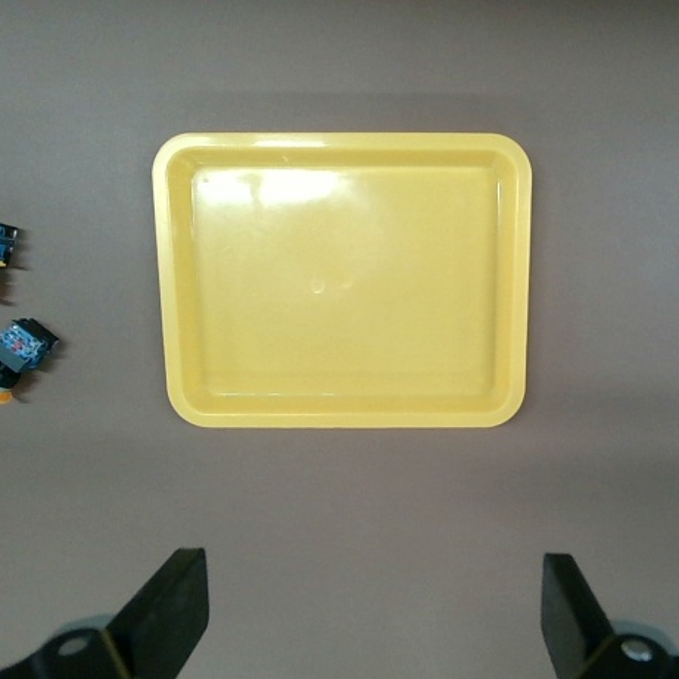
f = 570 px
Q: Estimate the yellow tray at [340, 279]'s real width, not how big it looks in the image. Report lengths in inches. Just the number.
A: 13.1
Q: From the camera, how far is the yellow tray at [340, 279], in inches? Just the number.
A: 21.2
